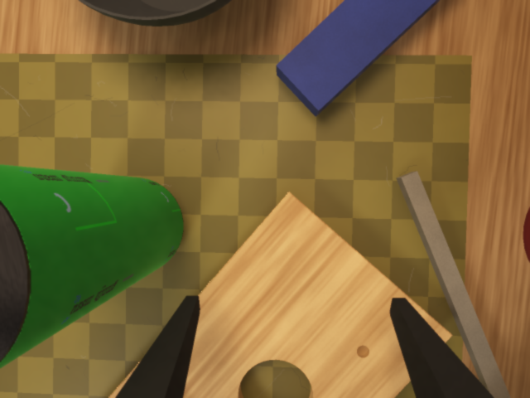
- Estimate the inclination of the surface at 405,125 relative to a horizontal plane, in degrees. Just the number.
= 0
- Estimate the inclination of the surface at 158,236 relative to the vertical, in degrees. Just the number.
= 0
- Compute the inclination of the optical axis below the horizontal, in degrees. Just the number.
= 87
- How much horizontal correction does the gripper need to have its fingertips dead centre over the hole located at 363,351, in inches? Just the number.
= 2.0
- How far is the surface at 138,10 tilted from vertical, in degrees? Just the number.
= 38
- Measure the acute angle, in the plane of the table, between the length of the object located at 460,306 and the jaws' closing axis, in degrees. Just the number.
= 67
